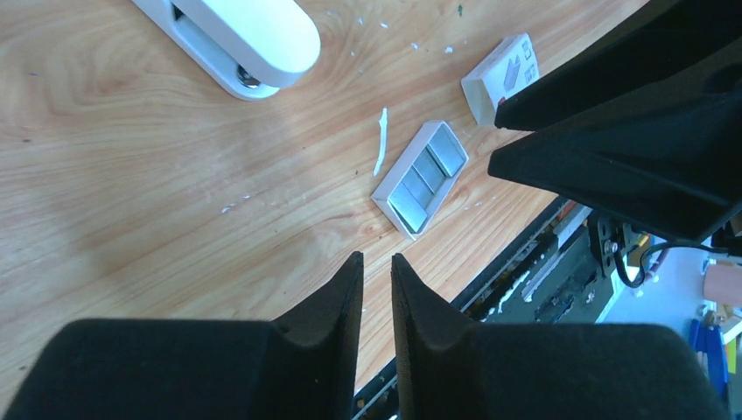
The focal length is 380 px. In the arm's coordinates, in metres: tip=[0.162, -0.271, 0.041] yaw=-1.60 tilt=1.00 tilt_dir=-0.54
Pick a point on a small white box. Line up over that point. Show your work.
Small white box: at (506, 72)
Going straight down, the gripper lands at: (330, 249)
Error right in the image ~ 0.103 m
Error up in the image ~ 0.099 m
Image right, in the arm's axes = (cos(yaw), sin(yaw)) = (cos(-1.60), sin(-1.60)) = (-0.029, -1.000)
Image up, in the arm's axes = (-sin(yaw), cos(yaw)) = (1.000, -0.029)
Move = error right * image right + error up * image up = 0.103 * (-0.029, -1.000) + 0.099 * (1.000, -0.029) = (0.096, -0.106) m
Target = tip + move = (0.162, -0.271) + (0.096, -0.106) = (0.258, -0.377) m
Length of the move = sqrt(0.096**2 + (-0.106)**2) = 0.143 m
Already lined up (within 0.02 m)? 0.143 >= 0.02, so no
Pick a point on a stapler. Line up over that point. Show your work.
Stapler: at (251, 38)
Going straight down, the gripper lands at: (330, 249)
Error right in the image ~ -0.052 m
Error up in the image ~ 0.071 m
Image right, in the arm's axes = (cos(yaw), sin(yaw)) = (cos(-1.60), sin(-1.60)) = (-0.029, -1.000)
Image up, in the arm's axes = (-sin(yaw), cos(yaw)) = (1.000, -0.029)
Move = error right * image right + error up * image up = -0.052 * (-0.029, -1.000) + 0.071 * (1.000, -0.029) = (0.073, 0.050) m
Target = tip + move = (0.162, -0.271) + (0.073, 0.050) = (0.235, -0.221) m
Length of the move = sqrt(0.073**2 + 0.050**2) = 0.088 m
Already lined up (within 0.02 m)? 0.088 >= 0.02, so no
